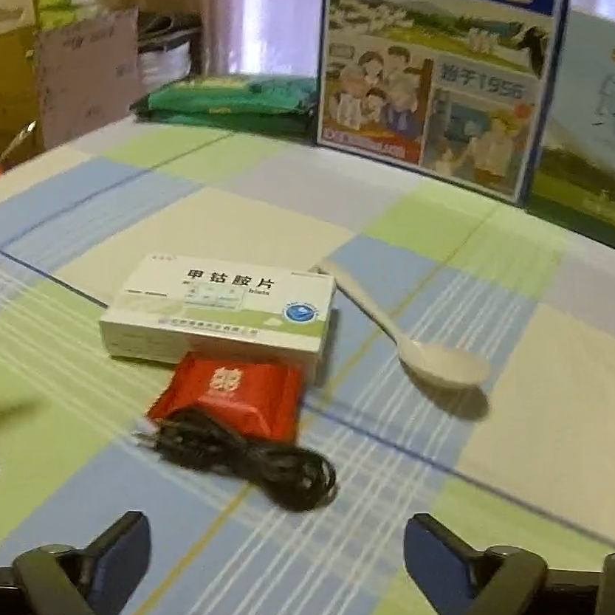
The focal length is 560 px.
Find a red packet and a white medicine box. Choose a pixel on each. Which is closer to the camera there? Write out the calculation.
Red packet: at (234, 397), depth ≈ 25.1 cm
White medicine box: at (219, 316), depth ≈ 28.0 cm
Depths: 25.1 < 28.0
Answer: red packet
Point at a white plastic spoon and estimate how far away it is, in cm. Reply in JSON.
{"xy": [415, 349], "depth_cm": 29.1}
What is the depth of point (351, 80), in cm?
45.4
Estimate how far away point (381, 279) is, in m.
0.352
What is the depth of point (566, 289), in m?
0.358
